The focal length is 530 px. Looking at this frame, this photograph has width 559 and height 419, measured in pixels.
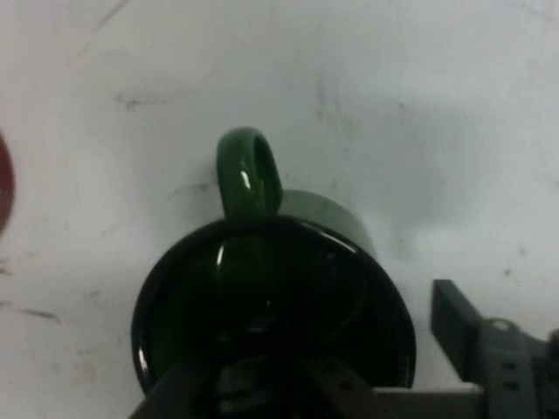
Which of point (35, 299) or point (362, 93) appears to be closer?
point (362, 93)

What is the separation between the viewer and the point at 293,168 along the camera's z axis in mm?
240

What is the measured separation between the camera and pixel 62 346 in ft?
0.905

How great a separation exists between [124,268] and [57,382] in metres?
0.077

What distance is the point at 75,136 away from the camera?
24.8 cm

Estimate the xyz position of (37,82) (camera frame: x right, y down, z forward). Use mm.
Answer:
(-111, -58, 244)

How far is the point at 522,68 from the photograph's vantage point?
219 millimetres

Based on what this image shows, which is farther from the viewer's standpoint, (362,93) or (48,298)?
(48,298)

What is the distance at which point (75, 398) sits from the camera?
28.2 centimetres

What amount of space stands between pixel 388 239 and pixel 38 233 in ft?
0.556

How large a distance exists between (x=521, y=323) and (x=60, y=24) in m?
0.248

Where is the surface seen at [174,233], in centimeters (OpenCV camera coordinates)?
(-5.1, 1.2, 25.5)

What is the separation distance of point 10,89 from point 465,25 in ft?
0.666

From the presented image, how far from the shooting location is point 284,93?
233mm

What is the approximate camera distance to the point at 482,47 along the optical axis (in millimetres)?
219

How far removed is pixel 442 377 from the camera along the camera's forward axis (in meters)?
0.257

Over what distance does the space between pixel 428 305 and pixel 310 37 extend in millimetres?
133

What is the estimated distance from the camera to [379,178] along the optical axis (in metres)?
0.237

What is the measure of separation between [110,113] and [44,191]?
52 mm

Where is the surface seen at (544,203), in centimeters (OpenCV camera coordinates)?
(11.5, -0.2, 23.2)
